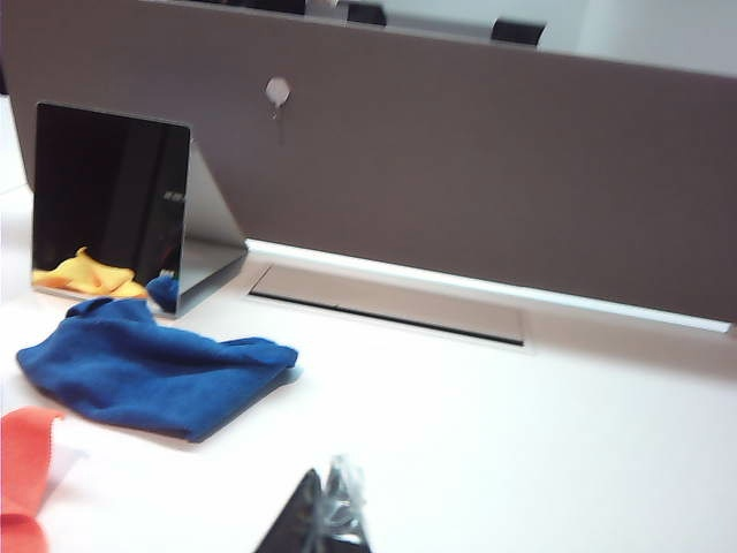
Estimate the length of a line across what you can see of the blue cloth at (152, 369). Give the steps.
Actual size ≈ 10.4 cm
Endpoints: (134, 426), (166, 327)
Size in pixels = √((166 − 134)² + (426 − 327)²) = 104 px
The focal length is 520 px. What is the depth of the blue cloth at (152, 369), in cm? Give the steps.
Distance from the camera = focal length × actual size / size in pixels = 520 × 10.4 / 104 = 52.0 cm
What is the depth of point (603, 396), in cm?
60.1
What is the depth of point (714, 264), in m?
0.715
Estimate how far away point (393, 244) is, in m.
0.784
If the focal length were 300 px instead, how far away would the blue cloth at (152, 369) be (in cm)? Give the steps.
Distance from the camera = focal length × actual size / size in pixels = 300 × 10.4 / 104 = 30.0 cm
